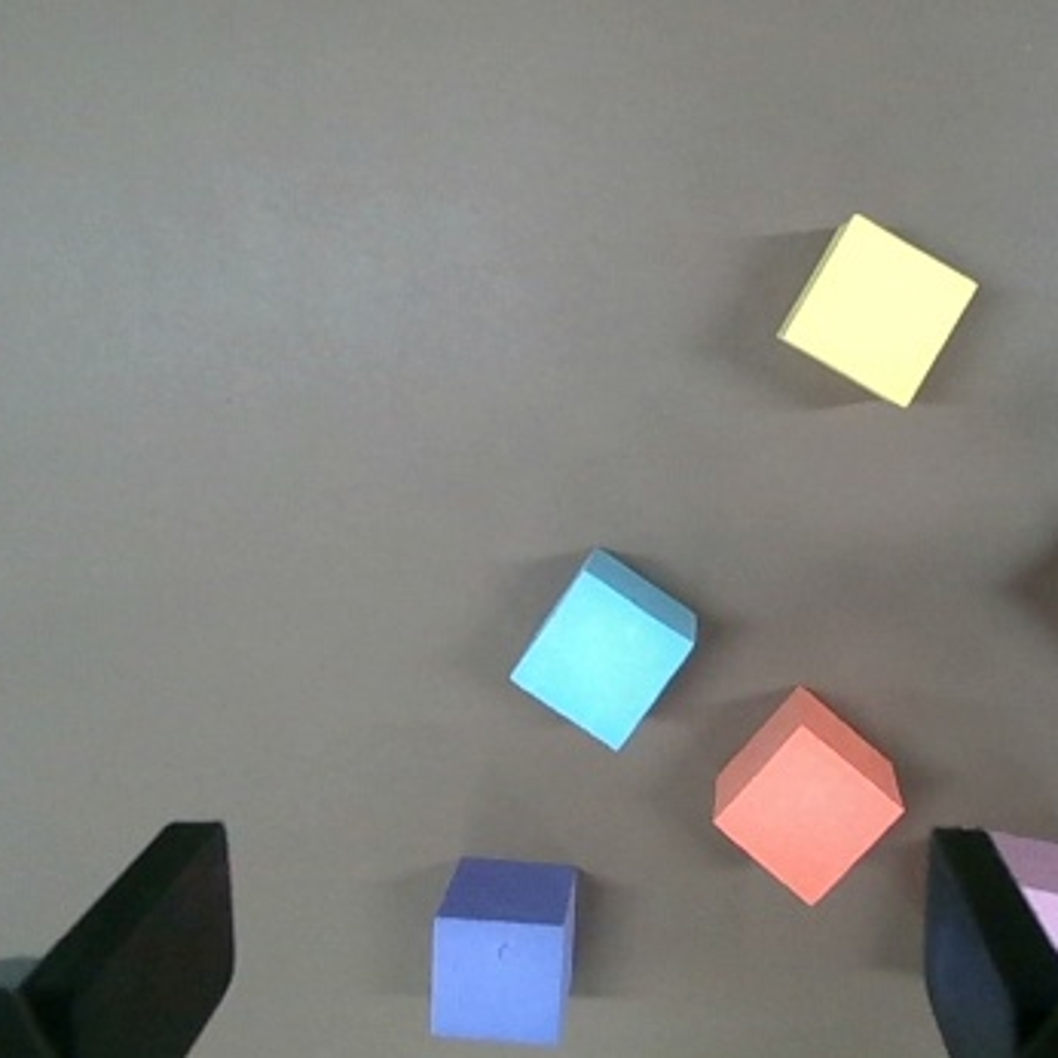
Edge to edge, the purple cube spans 0.065 metres.
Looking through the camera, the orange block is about 0.527 metres away.
